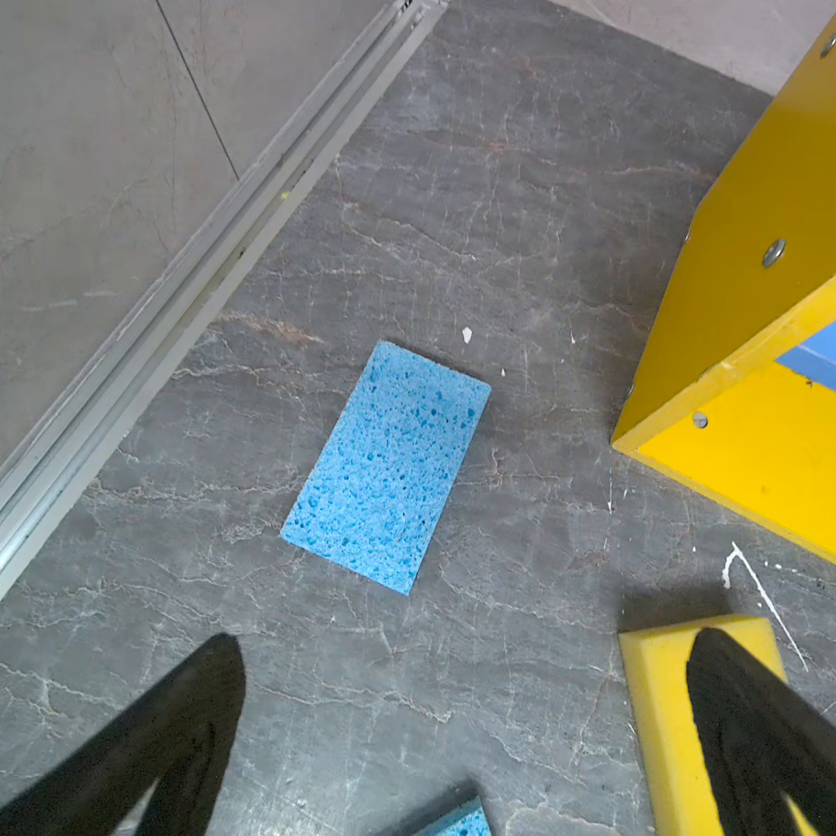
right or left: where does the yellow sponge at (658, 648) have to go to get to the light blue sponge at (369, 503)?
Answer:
left
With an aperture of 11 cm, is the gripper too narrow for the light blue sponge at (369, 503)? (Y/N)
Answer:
N
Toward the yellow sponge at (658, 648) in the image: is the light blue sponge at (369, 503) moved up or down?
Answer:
down
